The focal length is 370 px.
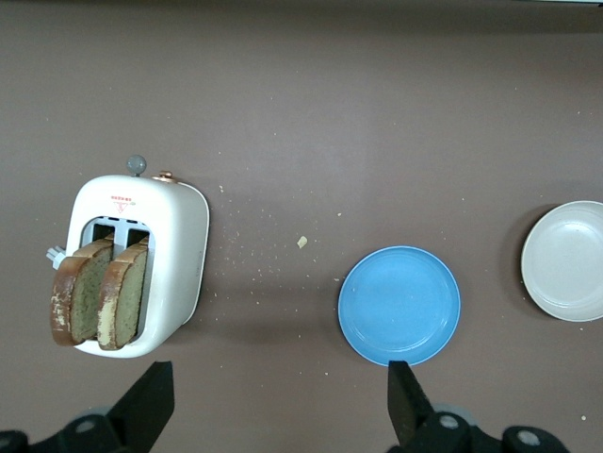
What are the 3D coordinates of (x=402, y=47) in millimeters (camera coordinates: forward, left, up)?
(579, -156, 291)

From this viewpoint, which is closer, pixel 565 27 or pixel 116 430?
pixel 116 430

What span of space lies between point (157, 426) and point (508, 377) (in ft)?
2.15

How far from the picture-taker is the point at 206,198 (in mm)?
587

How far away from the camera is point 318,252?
59.8 centimetres

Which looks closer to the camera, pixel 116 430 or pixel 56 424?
pixel 116 430

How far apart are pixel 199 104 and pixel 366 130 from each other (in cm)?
26.9

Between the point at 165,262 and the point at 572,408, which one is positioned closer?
the point at 165,262

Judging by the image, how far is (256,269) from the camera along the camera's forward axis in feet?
1.96

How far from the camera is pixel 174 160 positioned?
58.2cm

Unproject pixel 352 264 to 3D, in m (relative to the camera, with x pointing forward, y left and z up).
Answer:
(0.600, -0.079, -0.057)

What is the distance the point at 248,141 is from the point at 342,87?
173 mm

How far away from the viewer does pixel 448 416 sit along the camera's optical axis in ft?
0.34

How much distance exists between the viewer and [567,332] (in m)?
0.62

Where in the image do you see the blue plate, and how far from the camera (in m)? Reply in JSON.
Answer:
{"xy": [399, 305], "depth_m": 0.600}

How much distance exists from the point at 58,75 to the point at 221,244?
1.205 feet

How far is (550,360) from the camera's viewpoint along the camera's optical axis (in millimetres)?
618

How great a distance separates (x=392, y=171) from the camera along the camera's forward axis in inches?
23.32
